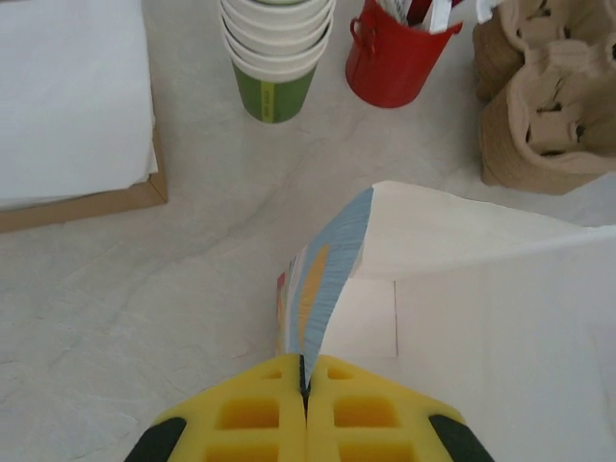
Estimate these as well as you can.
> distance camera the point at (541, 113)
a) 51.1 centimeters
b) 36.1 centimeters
b
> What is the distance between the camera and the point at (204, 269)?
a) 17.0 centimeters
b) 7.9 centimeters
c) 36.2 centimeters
c
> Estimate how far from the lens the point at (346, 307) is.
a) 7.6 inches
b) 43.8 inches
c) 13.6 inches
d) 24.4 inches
c
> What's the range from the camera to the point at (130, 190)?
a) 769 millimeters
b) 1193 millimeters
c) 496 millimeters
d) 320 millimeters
d
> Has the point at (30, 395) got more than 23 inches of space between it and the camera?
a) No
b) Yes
a
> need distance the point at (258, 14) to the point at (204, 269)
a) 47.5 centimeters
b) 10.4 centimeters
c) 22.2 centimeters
c
